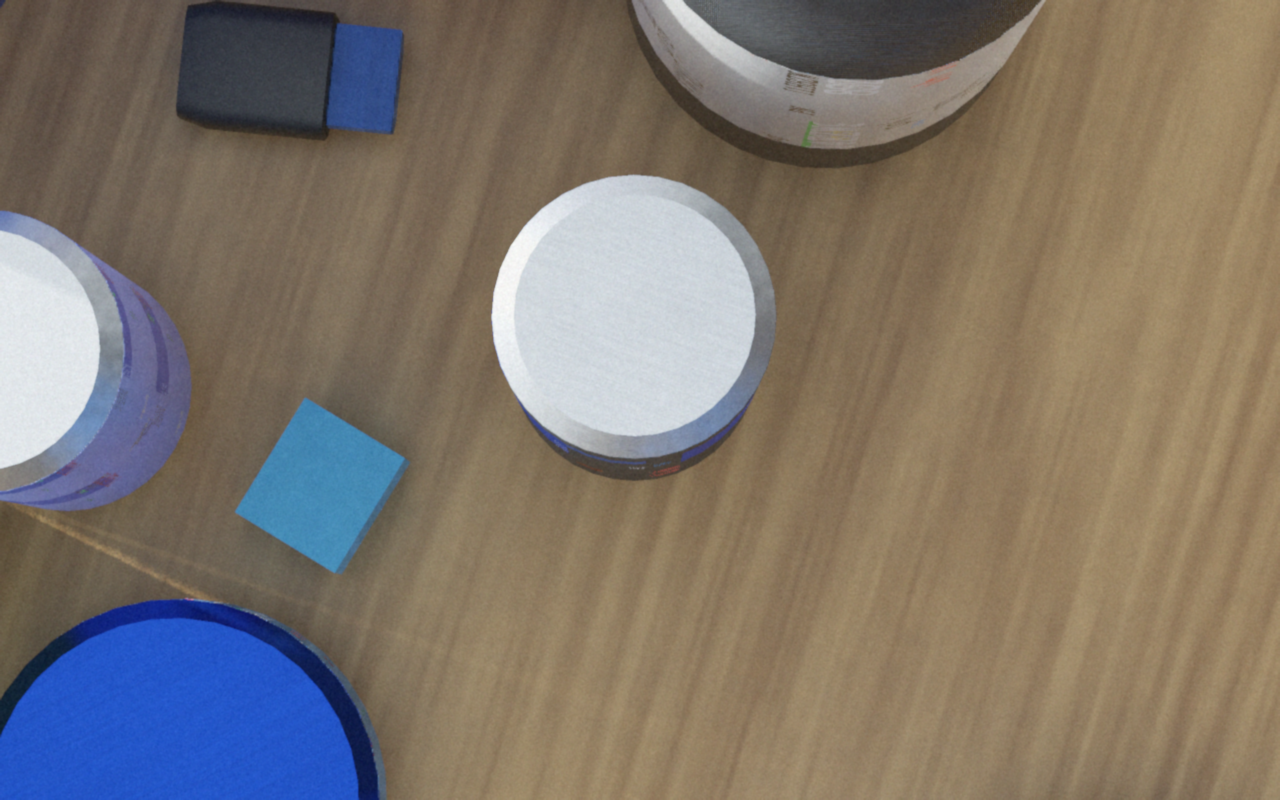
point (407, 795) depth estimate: 952 millimeters
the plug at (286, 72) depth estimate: 944 millimeters
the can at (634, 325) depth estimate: 823 millimeters
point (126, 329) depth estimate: 834 millimeters
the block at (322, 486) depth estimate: 933 millimeters
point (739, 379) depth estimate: 823 millimeters
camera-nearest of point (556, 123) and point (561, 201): point (561, 201)
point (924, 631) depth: 954 millimeters
